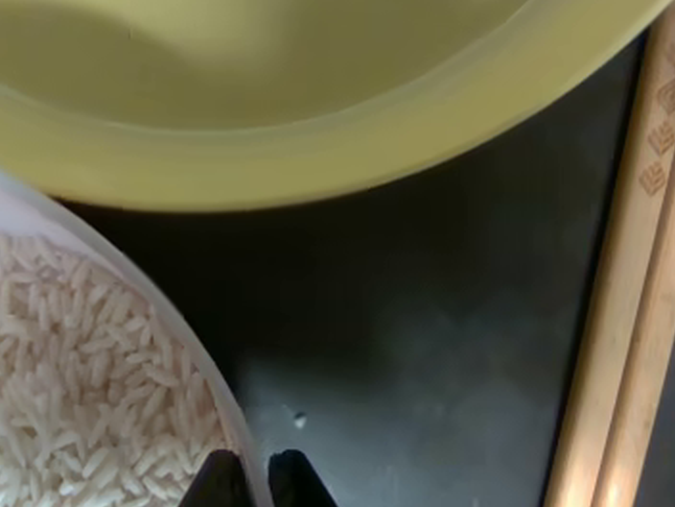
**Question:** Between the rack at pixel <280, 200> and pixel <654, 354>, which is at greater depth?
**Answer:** Rack not visible.

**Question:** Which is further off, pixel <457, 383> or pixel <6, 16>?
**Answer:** Pixel <457, 383>.

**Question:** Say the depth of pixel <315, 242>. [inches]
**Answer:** 4.5 inches.

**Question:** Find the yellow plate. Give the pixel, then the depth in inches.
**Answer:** <208, 31>, 4.1 inches

